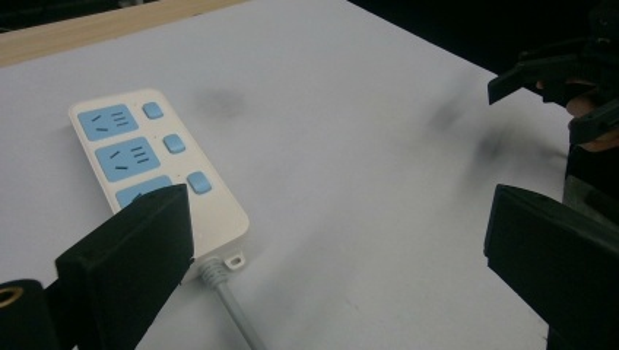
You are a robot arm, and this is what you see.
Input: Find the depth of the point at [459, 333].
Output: The point at [459, 333] sits about 22.2 cm away.
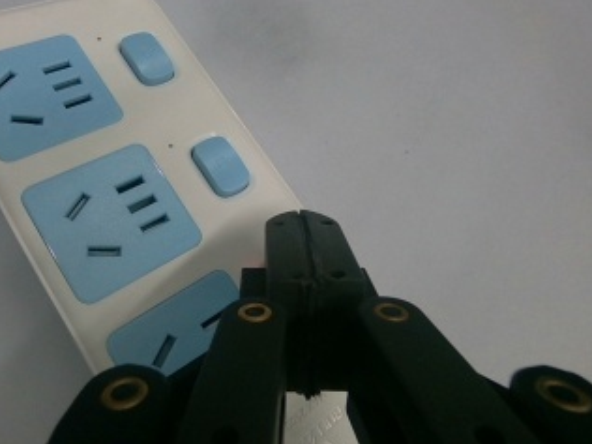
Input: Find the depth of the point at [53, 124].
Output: The point at [53, 124] sits about 10.3 cm away.
